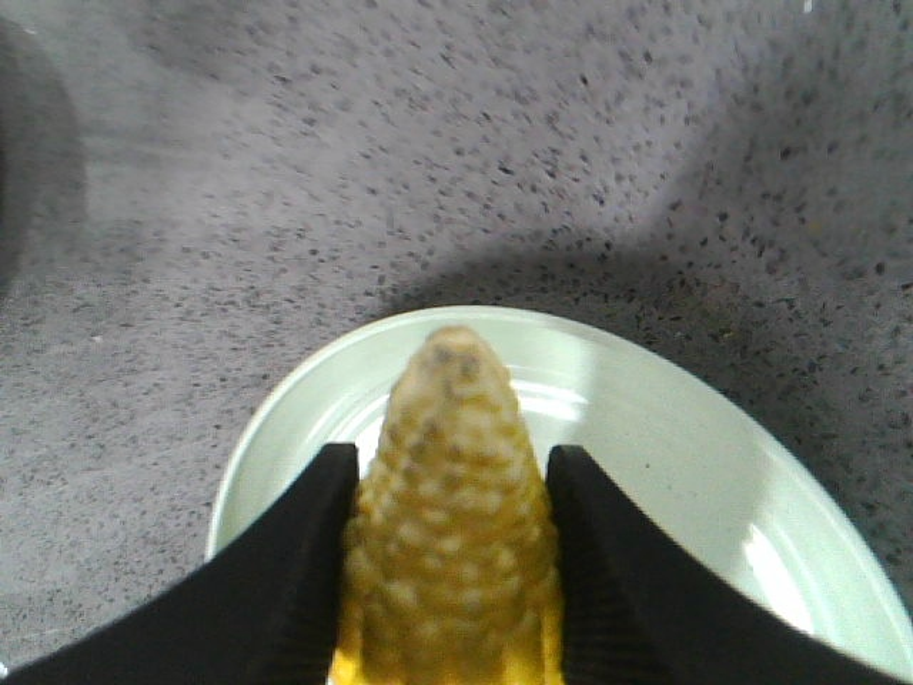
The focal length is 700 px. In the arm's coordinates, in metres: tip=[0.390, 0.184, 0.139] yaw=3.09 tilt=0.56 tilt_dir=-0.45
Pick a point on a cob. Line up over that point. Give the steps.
Cob: at (451, 585)
Where the gripper would land: (574, 406)
Error right in the image: about 0.017 m, ignoring height (the point only appears left of the landing spot because of the viewpoint)
Error up in the image: about 0.003 m
Image right, in the arm's axes = (cos(yaw), sin(yaw)) = (cos(3.09), sin(3.09)) = (-0.999, 0.052)
Image up, in the arm's axes = (-sin(yaw), cos(yaw)) = (-0.052, -0.999)
Move = error right * image right + error up * image up = 0.017 * (-0.999, 0.052) + 0.003 * (-0.052, -0.999) = (-0.017, -0.002) m
Goal = tip + move = (0.390, 0.184) + (-0.017, -0.002) = (0.373, 0.182) m
Length of the move = sqrt((-0.017)^2 + (-0.002)^2) = 0.017 m
Lined up before the move (within 0.02 m)? 0.017 < 0.02, so yes
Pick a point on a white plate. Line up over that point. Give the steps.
White plate: at (711, 477)
Where the gripper would land: (574, 406)
Error right in the image: about 0.034 m
Error up in the image: about -0.010 m
Image right, in the arm's axes = (cos(yaw), sin(yaw)) = (cos(3.09), sin(3.09)) = (-0.999, 0.052)
Image up, in the arm's axes = (-sin(yaw), cos(yaw)) = (-0.052, -0.999)
Move = error right * image right + error up * image up = 0.034 * (-0.999, 0.052) + (-0.010) * (-0.052, -0.999) = (-0.033, 0.012) m
Goal = tip + move = (0.390, 0.184) + (-0.033, 0.012) = (0.357, 0.196) m
Length of the move = sqrt((-0.033)^2 + 0.012^2) = 0.035 m
Lined up before the move (within 0.02 m)? 0.035 >= 0.02, so no
